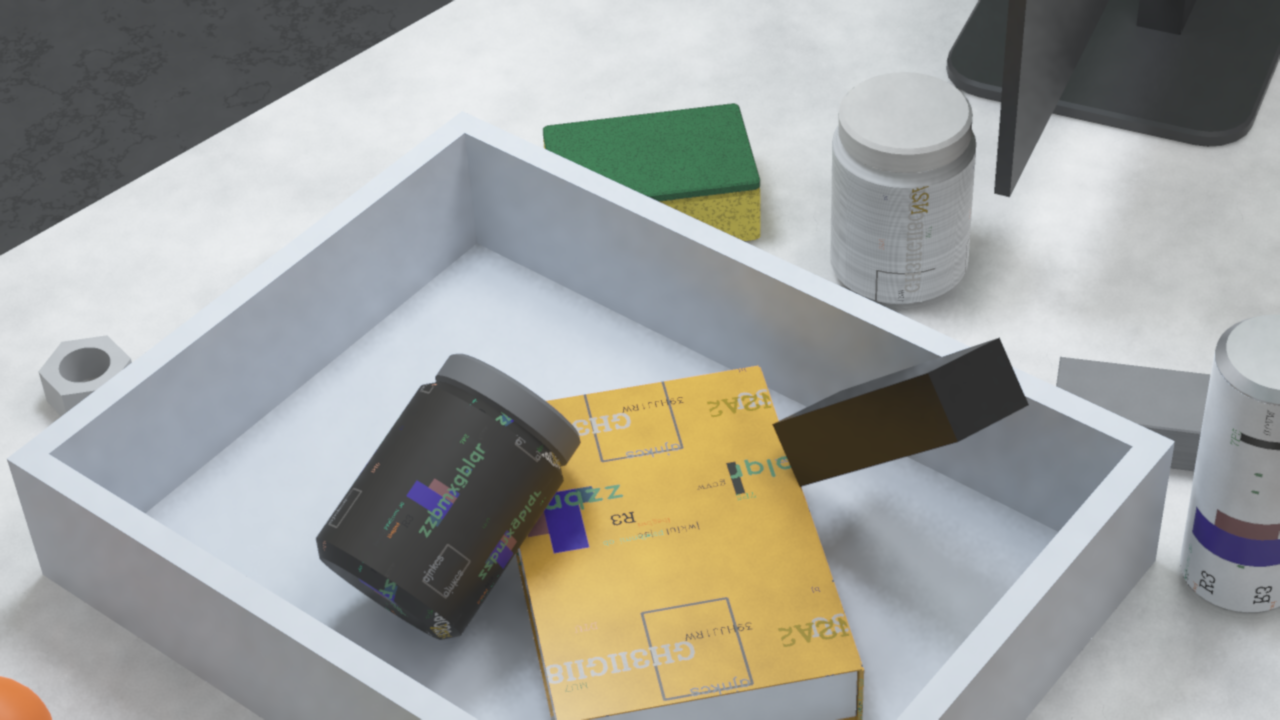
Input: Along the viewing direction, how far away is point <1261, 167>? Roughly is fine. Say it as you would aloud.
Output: one hundred twenty-seven centimetres
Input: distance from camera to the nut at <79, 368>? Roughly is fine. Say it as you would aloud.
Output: one hundred eighteen centimetres
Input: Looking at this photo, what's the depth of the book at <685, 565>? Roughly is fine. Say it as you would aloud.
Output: one hundred three centimetres
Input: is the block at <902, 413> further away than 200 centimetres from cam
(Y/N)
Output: N
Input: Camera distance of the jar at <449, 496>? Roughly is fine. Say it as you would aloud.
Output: one hundred centimetres
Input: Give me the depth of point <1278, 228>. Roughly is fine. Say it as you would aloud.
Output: one hundred twenty-three centimetres
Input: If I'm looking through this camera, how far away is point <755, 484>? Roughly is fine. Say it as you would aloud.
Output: one hundred seven centimetres
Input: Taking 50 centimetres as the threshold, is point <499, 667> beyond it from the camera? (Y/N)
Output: Y
